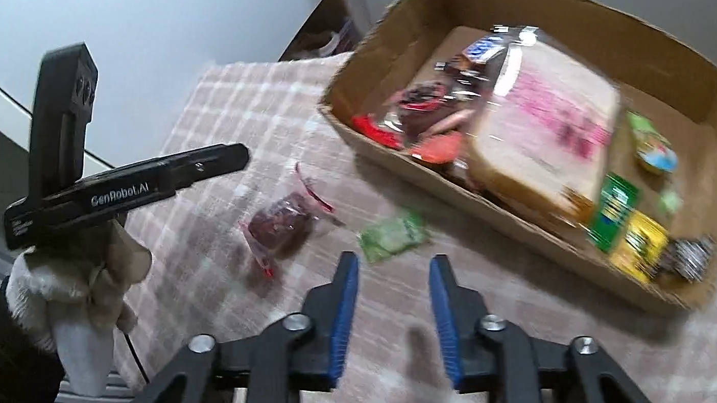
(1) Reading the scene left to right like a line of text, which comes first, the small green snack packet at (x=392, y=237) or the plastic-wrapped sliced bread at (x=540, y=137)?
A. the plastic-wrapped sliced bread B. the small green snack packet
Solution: B.
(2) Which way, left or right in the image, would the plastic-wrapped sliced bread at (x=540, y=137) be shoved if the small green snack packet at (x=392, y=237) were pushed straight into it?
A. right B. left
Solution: A.
